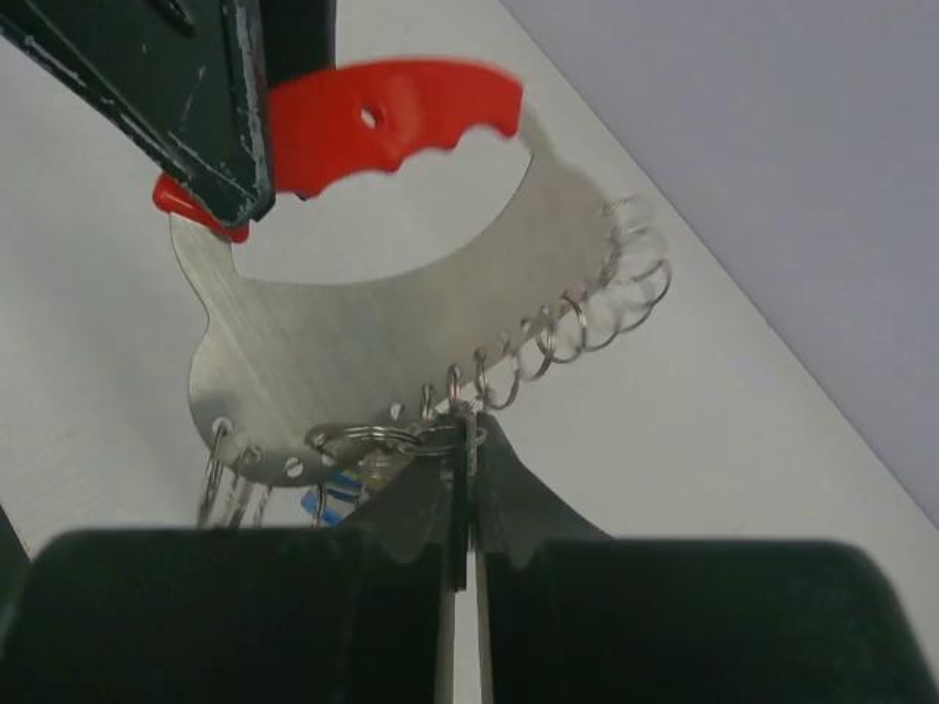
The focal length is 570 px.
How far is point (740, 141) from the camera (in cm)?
62.2
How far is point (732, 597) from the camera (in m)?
0.032
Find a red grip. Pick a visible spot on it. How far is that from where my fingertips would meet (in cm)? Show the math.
Where the fingertips would meet: pixel (465, 427), depth ≈ 14.9 cm
Red grip: pixel (346, 121), depth ≈ 14.5 cm
Ahead = object depth − fingertip depth = 14.5 − 14.9 = -0.4 cm
Right of the fingertips ≈ -3.0 cm
Down from the fingertips ≈ -7.8 cm
Total distance = √(ahead² + right² + down²) = √((-0.4)² + (-3.0)² + (-7.8)²) = 8.4 cm
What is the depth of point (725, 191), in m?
0.656
